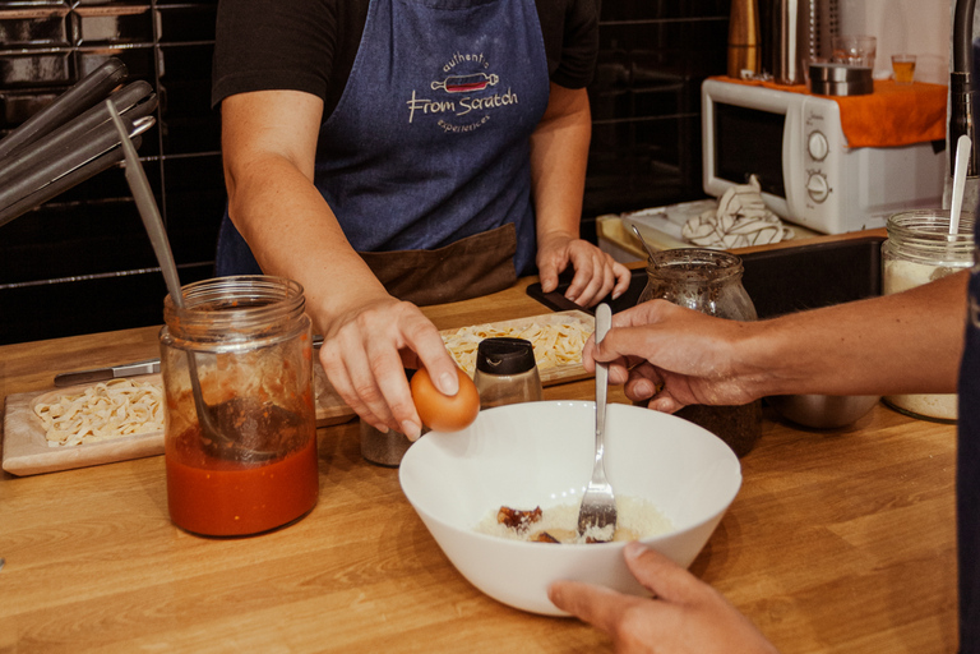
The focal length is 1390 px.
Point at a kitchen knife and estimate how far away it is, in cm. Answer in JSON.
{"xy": [121, 371], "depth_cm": 126.8}
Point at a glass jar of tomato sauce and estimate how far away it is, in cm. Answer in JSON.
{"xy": [239, 406], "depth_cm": 101.7}
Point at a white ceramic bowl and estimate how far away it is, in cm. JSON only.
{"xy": [560, 478], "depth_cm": 107.2}
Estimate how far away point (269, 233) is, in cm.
121.4
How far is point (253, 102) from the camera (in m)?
1.309
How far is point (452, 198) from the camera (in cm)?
163.0
